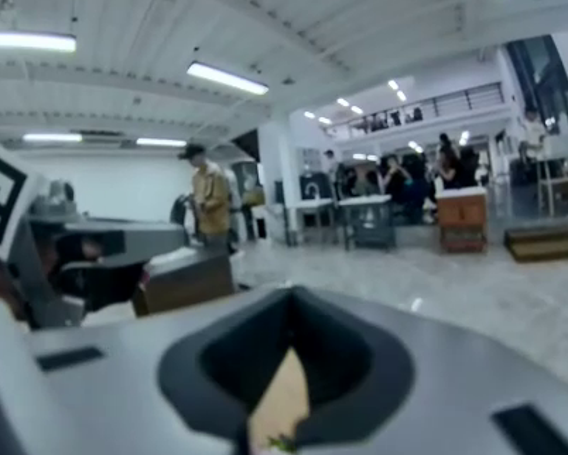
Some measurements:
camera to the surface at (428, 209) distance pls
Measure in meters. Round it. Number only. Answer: 2.77
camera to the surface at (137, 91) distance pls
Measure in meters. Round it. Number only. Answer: 2.28
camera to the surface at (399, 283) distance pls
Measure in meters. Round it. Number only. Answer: 2.01
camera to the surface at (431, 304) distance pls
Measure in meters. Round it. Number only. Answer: 1.52
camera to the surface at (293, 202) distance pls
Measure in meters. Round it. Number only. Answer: 4.12
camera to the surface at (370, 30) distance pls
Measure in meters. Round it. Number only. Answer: 1.72
